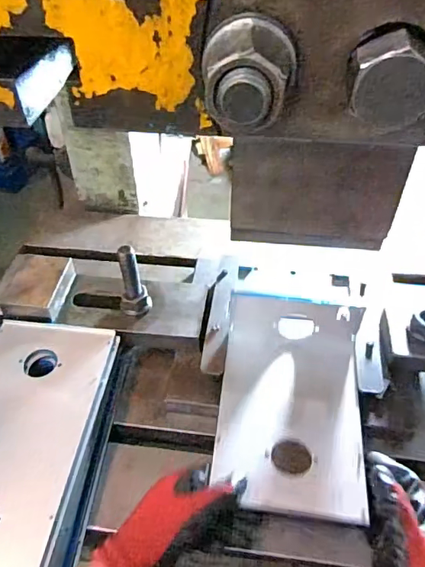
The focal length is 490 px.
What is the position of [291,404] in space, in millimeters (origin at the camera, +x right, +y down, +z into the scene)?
(84, 130, 517)

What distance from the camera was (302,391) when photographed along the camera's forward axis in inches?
20.78

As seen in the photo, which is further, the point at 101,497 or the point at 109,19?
the point at 101,497

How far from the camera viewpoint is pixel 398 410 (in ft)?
1.805

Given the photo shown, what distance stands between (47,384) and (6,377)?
0.163ft

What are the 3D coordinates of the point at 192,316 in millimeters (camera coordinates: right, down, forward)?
(-26, 43, 611)

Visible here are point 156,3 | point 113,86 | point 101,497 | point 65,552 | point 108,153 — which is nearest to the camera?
point 156,3

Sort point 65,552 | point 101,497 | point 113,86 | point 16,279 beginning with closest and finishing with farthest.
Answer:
point 113,86 < point 65,552 < point 101,497 < point 16,279

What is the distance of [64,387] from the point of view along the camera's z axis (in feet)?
1.748

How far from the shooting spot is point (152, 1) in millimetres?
191

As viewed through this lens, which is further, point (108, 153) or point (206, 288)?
point (108, 153)

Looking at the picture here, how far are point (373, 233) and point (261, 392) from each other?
202 millimetres

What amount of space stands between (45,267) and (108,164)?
9.77 inches

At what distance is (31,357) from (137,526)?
251 millimetres

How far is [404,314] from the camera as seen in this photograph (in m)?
0.626

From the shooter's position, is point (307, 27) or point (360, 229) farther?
point (360, 229)

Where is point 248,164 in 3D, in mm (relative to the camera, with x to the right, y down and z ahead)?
(32, -108, 449)

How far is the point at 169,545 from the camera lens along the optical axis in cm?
39.3

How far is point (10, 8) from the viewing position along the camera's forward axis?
7.79 inches

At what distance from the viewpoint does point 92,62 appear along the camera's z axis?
8.26 inches

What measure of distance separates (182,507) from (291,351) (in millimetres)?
219

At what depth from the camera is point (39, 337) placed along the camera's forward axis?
1.914 ft

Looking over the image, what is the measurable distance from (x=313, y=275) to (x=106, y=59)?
492 mm
